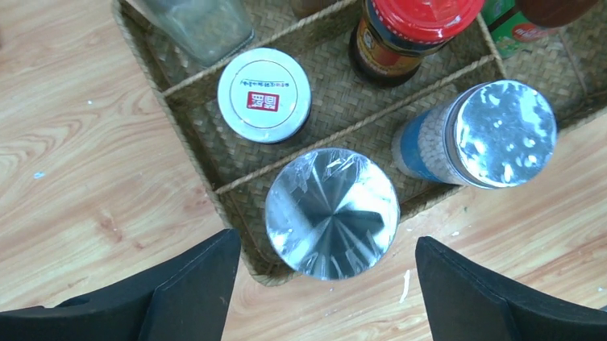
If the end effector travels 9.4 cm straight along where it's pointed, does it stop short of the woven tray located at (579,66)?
yes
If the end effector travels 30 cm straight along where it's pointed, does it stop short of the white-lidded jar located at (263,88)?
no
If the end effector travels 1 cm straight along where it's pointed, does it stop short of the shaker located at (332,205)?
yes
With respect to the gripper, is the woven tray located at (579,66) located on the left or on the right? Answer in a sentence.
To grasp the woven tray located at (579,66), the jaws have to slide right.
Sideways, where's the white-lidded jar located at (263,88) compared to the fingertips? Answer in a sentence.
The lateral move that lines the hand up with the white-lidded jar located at (263,88) is 4.4 cm to the left.
